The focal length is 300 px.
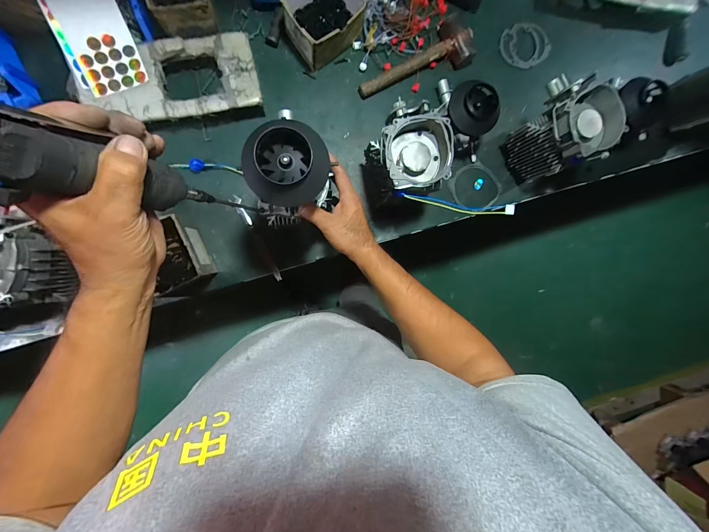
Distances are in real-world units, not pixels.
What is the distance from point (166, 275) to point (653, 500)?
77.3cm

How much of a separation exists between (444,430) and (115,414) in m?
0.293

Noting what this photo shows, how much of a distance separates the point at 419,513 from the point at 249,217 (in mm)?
633

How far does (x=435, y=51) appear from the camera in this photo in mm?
691

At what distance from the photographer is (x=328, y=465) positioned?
179 millimetres

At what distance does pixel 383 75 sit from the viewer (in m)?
0.679

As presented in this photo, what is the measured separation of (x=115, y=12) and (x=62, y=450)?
2.398 ft

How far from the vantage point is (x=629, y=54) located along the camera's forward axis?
785mm

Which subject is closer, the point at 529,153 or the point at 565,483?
the point at 565,483

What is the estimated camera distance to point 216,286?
2.247 feet

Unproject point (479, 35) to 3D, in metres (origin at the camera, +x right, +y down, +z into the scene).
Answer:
(0.300, -0.553, 0.731)

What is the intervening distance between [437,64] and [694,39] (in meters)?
0.669

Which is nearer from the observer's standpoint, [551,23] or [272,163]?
[272,163]

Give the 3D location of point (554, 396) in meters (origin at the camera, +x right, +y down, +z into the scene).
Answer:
(0.193, 0.126, 0.293)

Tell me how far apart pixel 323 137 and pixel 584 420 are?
2.163 ft

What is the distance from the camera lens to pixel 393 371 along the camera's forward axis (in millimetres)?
267

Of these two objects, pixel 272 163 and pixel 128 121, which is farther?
pixel 272 163

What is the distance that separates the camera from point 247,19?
0.657 meters

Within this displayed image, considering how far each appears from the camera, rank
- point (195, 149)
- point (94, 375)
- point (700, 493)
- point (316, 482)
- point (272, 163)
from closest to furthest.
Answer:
point (316, 482)
point (94, 375)
point (272, 163)
point (195, 149)
point (700, 493)

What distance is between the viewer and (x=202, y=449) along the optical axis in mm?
197

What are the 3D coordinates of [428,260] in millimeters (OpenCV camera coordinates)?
(371, -30, 1523)

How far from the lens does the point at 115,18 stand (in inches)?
22.38

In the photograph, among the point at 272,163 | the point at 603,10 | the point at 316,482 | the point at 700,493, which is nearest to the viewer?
the point at 316,482
